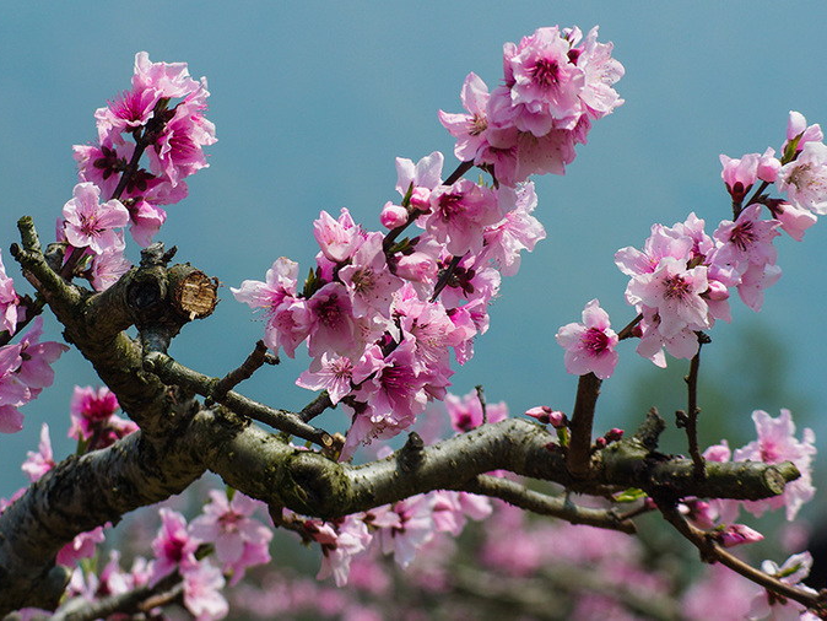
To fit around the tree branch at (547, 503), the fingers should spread 13 millimeters.
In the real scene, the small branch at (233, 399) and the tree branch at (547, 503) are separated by 258 millimeters, point to point.
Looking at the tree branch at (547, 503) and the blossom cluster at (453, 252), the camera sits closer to the blossom cluster.
